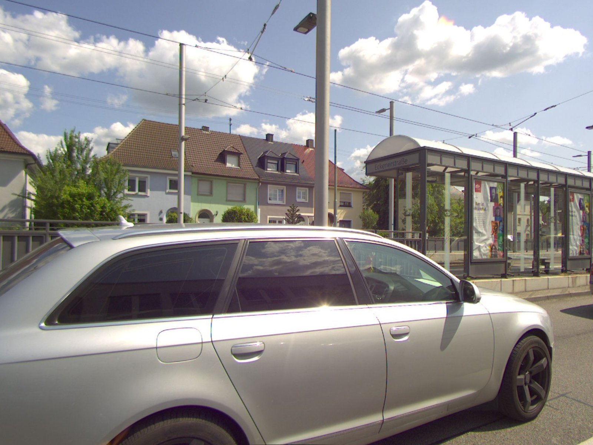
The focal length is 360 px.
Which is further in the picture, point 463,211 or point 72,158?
point 72,158

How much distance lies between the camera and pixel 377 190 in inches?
1537

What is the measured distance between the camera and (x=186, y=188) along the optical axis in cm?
3045

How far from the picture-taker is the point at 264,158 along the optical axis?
35.7 metres

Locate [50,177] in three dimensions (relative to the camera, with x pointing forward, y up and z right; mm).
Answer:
(22872, 2719, -15524)

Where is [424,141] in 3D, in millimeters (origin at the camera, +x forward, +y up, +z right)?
(7929, 1681, 2761)

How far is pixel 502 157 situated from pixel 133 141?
2887 centimetres

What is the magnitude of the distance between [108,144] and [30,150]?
6.45m

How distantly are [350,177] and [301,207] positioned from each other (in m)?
7.81

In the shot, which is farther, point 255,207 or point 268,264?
point 255,207

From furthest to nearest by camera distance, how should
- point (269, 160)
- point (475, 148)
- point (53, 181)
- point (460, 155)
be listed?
point (269, 160), point (53, 181), point (475, 148), point (460, 155)

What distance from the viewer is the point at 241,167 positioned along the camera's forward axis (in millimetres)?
33976

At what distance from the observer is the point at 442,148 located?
7.63 metres

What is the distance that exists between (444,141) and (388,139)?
54.6 inches

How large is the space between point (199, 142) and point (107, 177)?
1212cm

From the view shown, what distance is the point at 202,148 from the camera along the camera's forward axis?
110 feet

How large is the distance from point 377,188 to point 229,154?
15.9 meters

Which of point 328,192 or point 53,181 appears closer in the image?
point 53,181

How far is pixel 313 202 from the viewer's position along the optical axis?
624 cm

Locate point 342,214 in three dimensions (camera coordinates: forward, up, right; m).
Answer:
(39.06, 0.84, 4.89)

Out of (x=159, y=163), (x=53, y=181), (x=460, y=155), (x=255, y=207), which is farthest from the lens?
(x=255, y=207)

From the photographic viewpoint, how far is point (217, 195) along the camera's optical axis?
31961mm

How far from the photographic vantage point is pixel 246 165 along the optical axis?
34.4 meters
